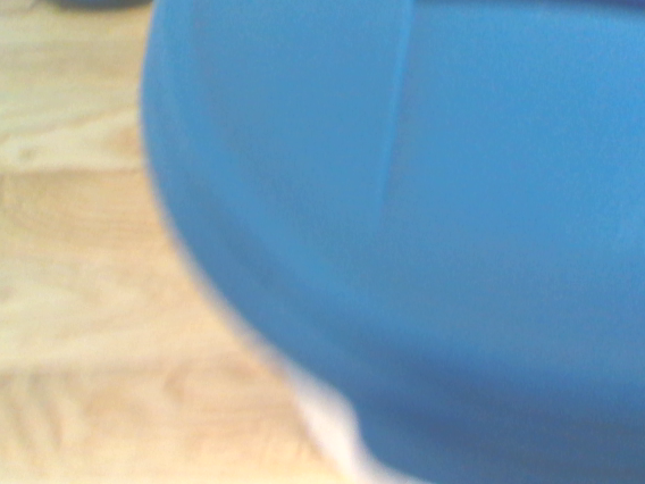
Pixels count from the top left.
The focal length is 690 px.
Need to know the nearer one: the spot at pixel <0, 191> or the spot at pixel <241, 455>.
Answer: The nearer one is the spot at pixel <241, 455>.
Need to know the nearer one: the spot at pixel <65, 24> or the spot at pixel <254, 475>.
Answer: The nearer one is the spot at pixel <254, 475>.
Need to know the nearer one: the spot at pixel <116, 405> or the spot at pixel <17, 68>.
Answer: The nearer one is the spot at pixel <116, 405>.
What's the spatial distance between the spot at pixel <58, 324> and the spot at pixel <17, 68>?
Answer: Roughly 6 inches.
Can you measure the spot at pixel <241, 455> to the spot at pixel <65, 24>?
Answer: Straight line: 10 inches.
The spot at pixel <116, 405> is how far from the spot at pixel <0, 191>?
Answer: I'd say 5 inches.
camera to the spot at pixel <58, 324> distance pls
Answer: I'd estimate 12 inches.
